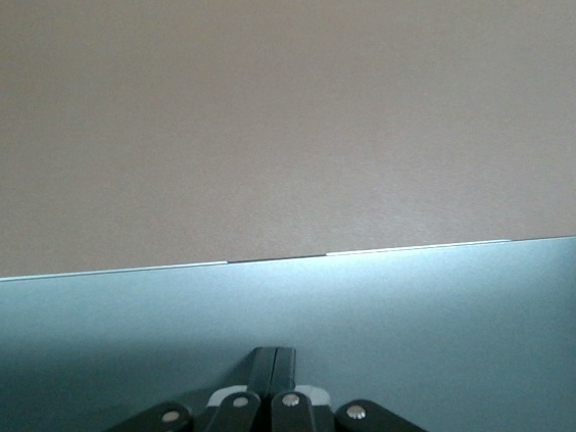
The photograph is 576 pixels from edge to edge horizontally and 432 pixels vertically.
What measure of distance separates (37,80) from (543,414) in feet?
1.11

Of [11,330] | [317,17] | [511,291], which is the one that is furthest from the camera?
[317,17]

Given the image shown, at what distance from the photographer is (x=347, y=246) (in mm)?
228

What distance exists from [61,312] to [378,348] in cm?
15.9

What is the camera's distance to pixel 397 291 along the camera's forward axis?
0.702 ft

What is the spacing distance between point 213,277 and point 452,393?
141 mm

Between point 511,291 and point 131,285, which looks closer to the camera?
point 131,285

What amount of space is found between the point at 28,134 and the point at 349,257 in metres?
0.19

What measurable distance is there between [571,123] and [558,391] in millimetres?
182

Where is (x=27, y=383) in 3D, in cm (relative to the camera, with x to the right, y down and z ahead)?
(-11.9, 7.7, 18.3)

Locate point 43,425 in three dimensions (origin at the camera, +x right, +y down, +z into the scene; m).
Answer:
(-0.110, 0.095, 0.180)

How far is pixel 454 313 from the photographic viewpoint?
21.5 centimetres

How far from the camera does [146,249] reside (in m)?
0.21

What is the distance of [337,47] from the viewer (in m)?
0.26

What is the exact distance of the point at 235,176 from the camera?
0.23 m

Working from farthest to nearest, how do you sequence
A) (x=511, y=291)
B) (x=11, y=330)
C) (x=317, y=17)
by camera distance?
(x=317, y=17) > (x=511, y=291) > (x=11, y=330)

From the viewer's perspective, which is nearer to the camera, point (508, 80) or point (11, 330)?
point (11, 330)

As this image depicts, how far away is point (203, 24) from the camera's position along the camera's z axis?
0.25 m

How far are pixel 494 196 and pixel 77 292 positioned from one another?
0.813 feet

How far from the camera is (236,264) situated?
8.22 inches

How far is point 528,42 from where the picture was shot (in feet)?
0.93

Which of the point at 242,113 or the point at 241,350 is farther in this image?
the point at 242,113

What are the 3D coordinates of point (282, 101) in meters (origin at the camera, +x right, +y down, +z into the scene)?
(-0.003, -0.070, 0.244)
